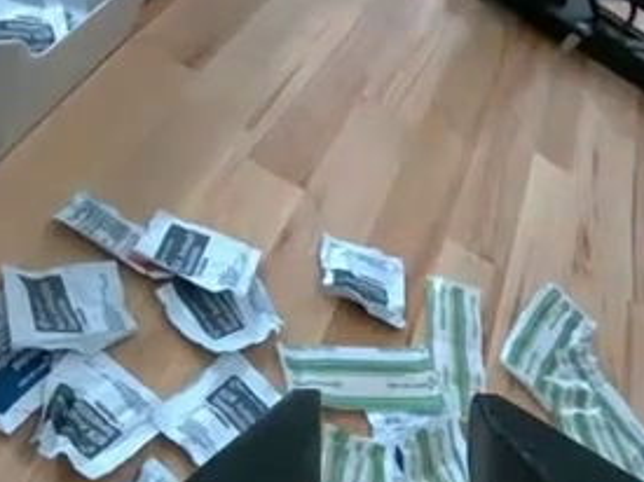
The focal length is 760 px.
[request] Work out how far the point at (247, 43) is from the camera's viewpoint.
[reply] It's 510 millimeters away.
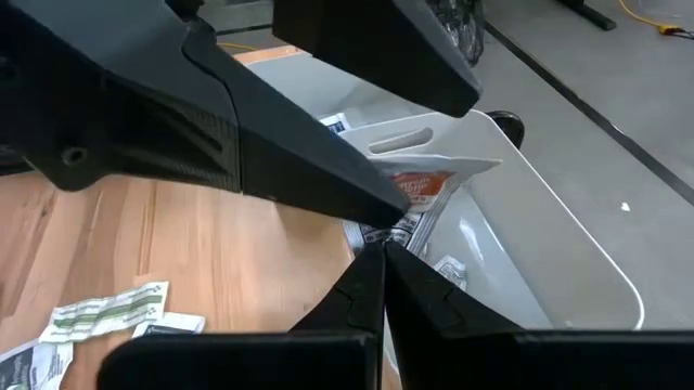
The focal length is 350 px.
[request] Work out how far the point at (234, 27) is from the camera's viewpoint.
[reply] It's 2473 millimeters away.
